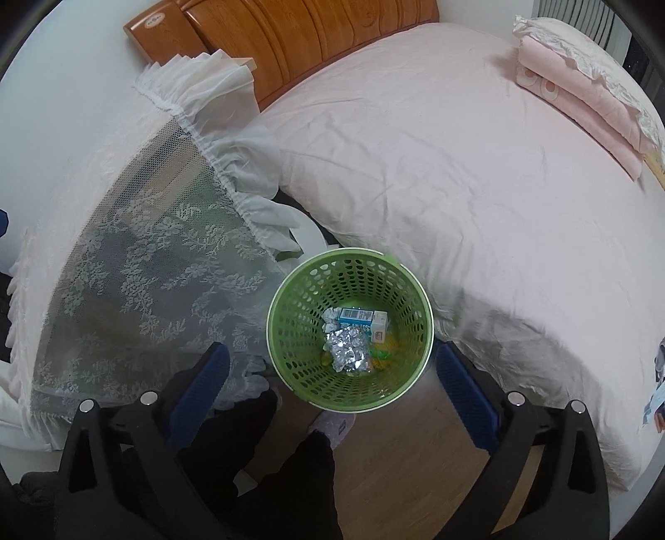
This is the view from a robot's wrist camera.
the point at (522, 138) camera depth - 48.2 centimeters.
the point at (173, 317) camera depth - 36.3 centimeters.
the point at (482, 285) camera depth - 39.4 centimeters.
the point at (279, 343) camera depth - 41.6 centimeters.
